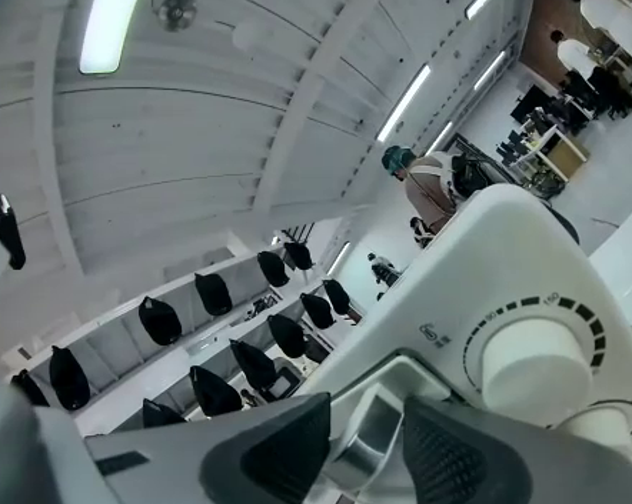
Query: Distance of pixel <205, 163> from the lens? Report lengths in cm. Number only.
Result: 190.3
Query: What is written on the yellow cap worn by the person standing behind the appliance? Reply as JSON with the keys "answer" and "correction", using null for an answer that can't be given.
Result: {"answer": null, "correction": "The cap is not yellow; it is green or teal, and no writing can be read on it."}
Query: I need to know: is the dial @ <532, 351> over 2 cm from the camera?
Result: Yes
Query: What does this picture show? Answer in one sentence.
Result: A tilted wide-angle view from a gripper shows its dark fingertips in front of a white appliance with round knobs, in a bright room with people, desks and rows of black hanging or shelved items.
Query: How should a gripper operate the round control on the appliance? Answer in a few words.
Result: Grip its sides and twist gently.
